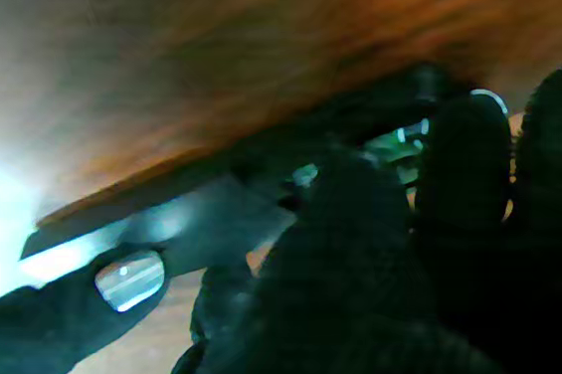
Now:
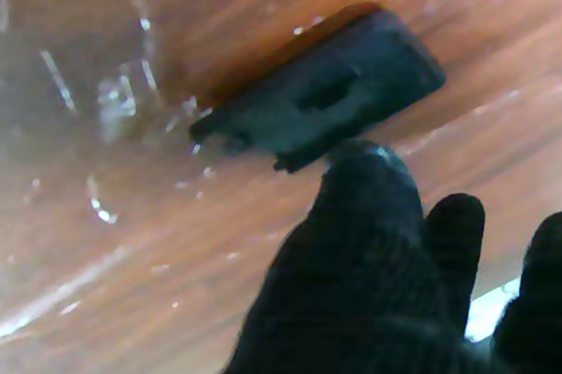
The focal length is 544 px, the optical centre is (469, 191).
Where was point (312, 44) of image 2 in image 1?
out of view
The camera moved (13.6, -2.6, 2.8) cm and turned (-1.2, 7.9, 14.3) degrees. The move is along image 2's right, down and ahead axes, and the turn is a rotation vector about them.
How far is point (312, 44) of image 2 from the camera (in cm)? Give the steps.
Same point in image 1: out of view, so can't triangulate
Depth by eye ≈ 13.1 cm
